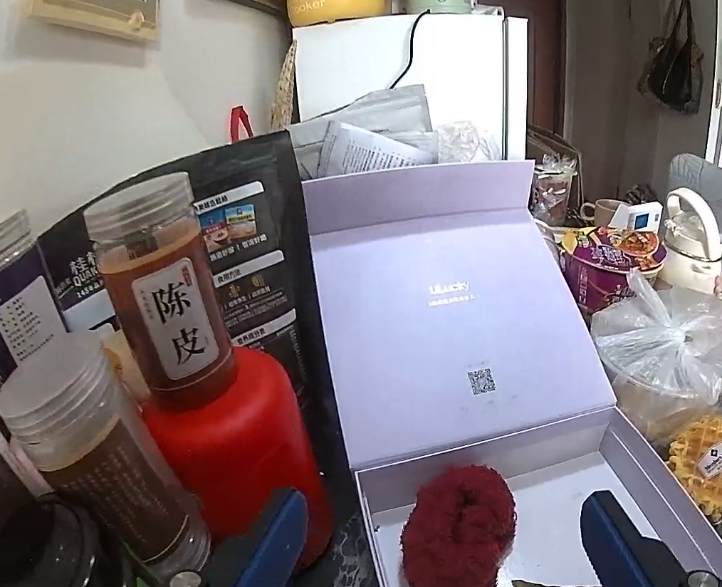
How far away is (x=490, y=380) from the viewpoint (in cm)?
32.0

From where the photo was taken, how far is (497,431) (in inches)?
11.73

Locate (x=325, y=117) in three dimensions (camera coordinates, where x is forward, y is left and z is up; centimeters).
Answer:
(54.4, 5.3, 23.1)

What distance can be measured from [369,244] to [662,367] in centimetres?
27.8

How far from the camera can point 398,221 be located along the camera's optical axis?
0.42 meters

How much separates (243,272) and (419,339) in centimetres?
14.7

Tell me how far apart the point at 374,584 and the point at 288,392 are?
15.4 centimetres

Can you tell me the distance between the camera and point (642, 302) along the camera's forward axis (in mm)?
360

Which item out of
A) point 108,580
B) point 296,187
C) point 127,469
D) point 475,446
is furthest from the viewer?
point 296,187

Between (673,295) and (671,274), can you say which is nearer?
(673,295)

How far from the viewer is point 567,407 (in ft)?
1.00

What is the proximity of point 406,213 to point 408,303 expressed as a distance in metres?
0.10

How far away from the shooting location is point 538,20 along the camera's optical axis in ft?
9.88

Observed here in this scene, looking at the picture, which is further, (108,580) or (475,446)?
(475,446)

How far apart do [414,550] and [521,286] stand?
0.24 meters

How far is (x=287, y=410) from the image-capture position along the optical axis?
0.803ft

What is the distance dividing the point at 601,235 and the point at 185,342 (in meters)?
0.51

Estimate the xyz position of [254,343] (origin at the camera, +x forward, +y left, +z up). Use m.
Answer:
(0.327, 0.082, -0.036)

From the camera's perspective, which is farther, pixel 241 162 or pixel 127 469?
pixel 241 162

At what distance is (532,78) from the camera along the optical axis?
3270 millimetres

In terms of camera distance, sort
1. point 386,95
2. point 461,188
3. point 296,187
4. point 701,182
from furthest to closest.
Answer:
point 701,182 > point 386,95 > point 461,188 > point 296,187

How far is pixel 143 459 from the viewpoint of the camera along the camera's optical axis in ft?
0.55

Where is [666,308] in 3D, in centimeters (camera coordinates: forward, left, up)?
(33.6, -28.1, -0.2)
